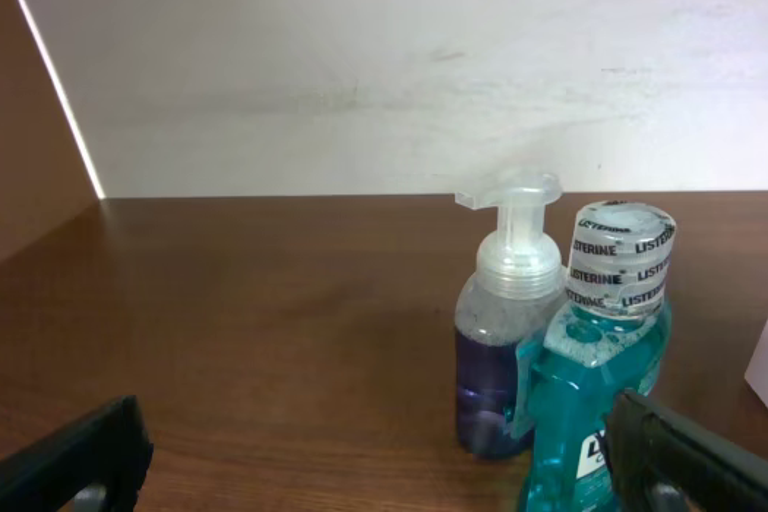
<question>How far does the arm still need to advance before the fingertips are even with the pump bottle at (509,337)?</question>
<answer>approx. 11.8 cm</answer>
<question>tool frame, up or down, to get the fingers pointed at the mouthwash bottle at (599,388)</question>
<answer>down</answer>
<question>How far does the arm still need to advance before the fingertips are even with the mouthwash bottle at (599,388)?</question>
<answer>approx. 5.4 cm</answer>
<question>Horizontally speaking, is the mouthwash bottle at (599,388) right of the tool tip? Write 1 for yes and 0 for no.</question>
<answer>1</answer>
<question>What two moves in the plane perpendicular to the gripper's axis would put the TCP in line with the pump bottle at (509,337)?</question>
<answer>6.3 cm to the right / 6.7 cm down</answer>
